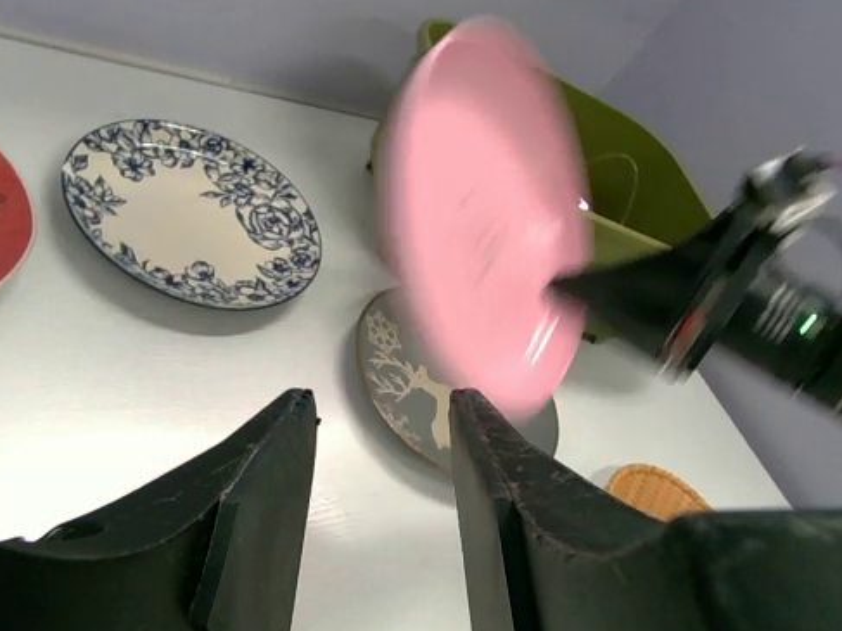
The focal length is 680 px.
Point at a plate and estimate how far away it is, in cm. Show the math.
Location: (177, 203)
Endpoints: (69, 153), (315, 276)
Size in pixels = √((315 - 69)² + (276 - 153)²) = 275 px
Actual size ≈ 21.3 cm
Depth = focal length × actual size / size in pixels = 680 × 21.3 / 275 = 52.7 cm
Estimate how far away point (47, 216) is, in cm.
49.7
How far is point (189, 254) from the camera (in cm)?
53.9
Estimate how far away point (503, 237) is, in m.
0.385
